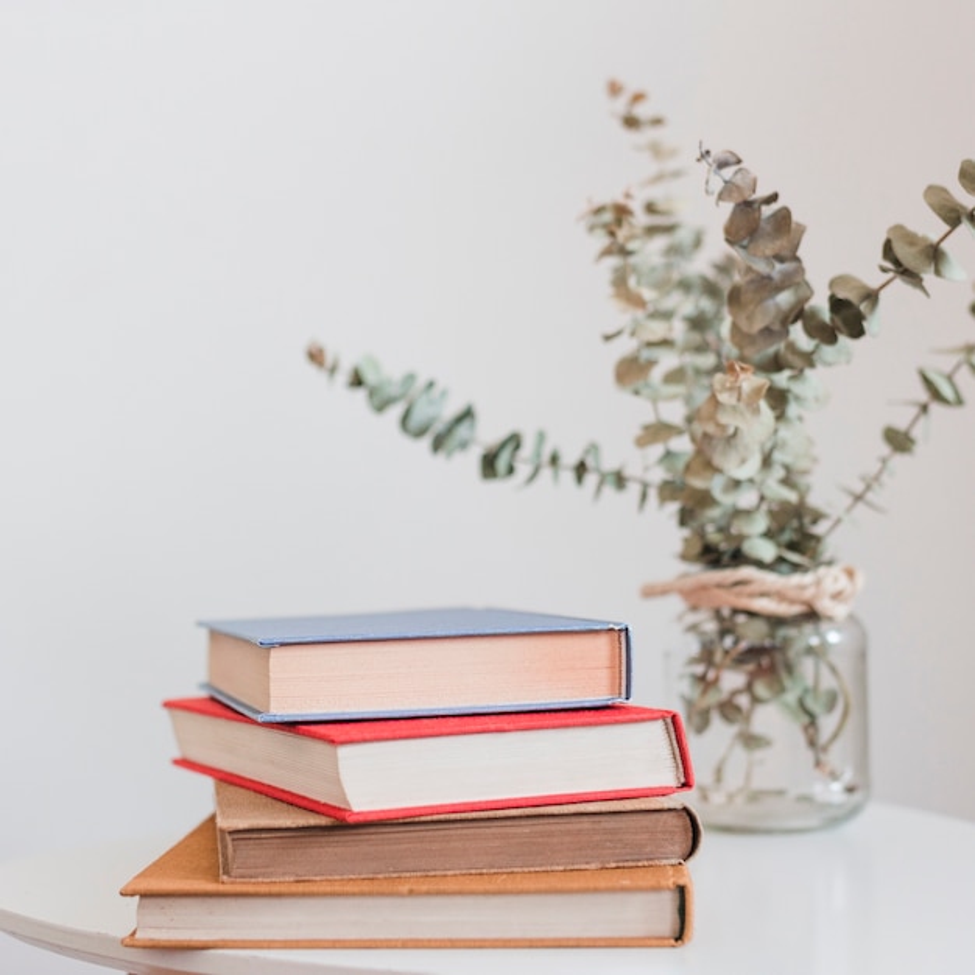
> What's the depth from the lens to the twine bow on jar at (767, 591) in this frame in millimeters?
around 731 millimetres
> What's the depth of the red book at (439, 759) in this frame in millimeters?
around 568 millimetres
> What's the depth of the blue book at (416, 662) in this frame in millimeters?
around 589 millimetres
